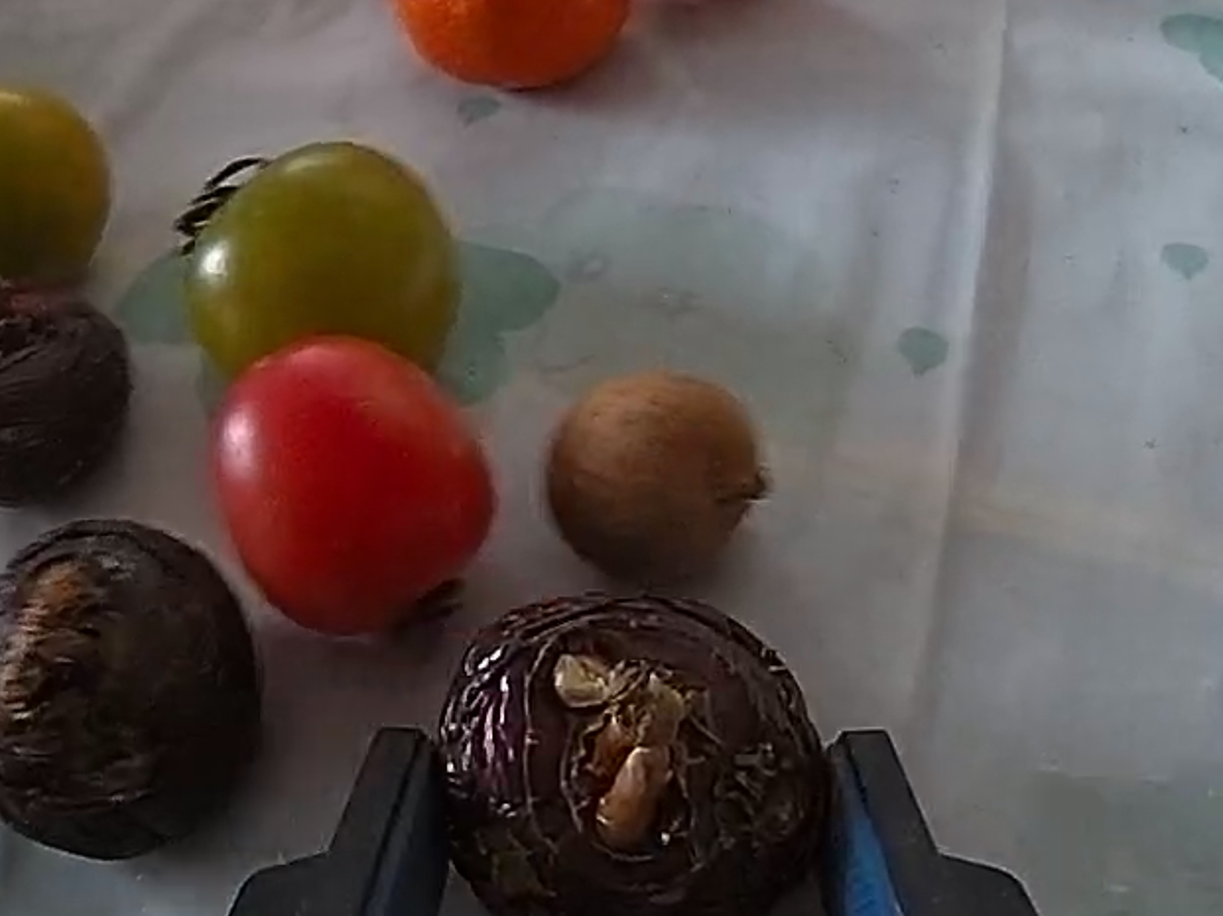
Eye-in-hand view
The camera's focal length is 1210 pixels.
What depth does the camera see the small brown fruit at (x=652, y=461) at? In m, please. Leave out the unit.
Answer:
0.133
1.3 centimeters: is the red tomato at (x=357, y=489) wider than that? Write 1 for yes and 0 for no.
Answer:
1
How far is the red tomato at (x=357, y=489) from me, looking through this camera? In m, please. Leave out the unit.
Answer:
0.126
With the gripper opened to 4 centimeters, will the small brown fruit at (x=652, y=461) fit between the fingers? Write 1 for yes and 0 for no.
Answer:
1
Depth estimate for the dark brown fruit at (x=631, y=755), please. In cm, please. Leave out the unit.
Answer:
10.8
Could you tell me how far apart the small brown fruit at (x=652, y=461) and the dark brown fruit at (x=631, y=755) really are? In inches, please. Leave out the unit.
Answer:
1.4
